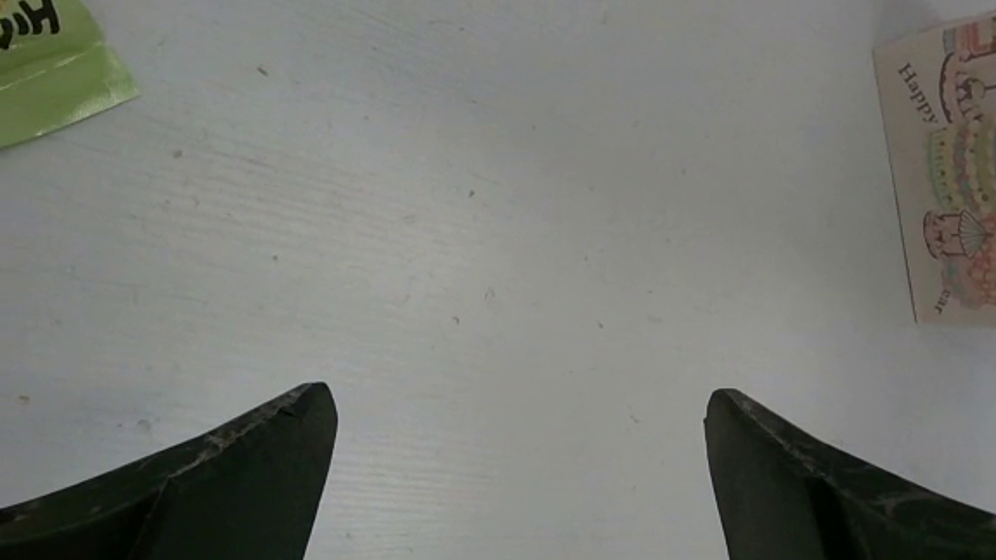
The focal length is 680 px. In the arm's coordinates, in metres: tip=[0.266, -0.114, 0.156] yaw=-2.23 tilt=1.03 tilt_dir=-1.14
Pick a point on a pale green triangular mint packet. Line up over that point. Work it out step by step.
Pale green triangular mint packet: pixel (63, 77)
Spot straight below the gripper: (309, 361)
Gap right in the picture: about -0.079 m
Gap up in the picture: about 0.092 m
Picture right, in the arm's axes = (cos(yaw), sin(yaw)) = (cos(-2.23), sin(-2.23)) = (-0.612, -0.790)
Picture up, in the arm's axes = (-sin(yaw), cos(yaw)) = (0.790, -0.612)
Move = gap right * picture right + gap up * picture up = -0.079 * (-0.612, -0.790) + 0.092 * (0.790, -0.612) = (0.121, 0.006) m
Goal = tip + move = (0.266, -0.114) + (0.121, 0.006) = (0.387, -0.108) m
Distance to move = sqrt(0.121^2 + 0.006^2) = 0.121 m
Lined up before the move (within 0.02 m)? 0.121 >= 0.02, so no
